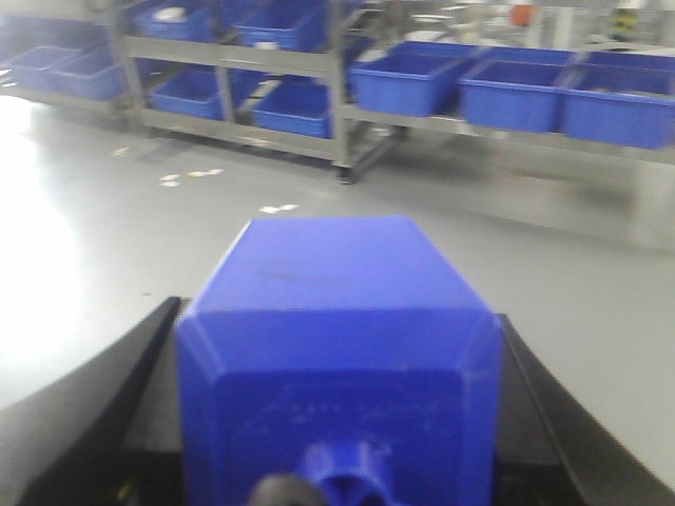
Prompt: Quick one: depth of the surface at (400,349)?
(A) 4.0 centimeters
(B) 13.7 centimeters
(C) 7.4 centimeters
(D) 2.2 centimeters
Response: C

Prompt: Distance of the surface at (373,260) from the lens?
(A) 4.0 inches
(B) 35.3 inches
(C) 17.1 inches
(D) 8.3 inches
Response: A

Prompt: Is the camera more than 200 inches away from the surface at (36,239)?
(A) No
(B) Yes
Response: A

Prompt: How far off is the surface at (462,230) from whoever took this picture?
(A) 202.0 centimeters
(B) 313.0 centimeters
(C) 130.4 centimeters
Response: A

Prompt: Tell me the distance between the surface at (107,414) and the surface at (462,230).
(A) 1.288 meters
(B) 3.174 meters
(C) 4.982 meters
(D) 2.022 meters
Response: D

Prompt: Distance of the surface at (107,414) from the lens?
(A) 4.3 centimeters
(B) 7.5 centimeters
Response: B

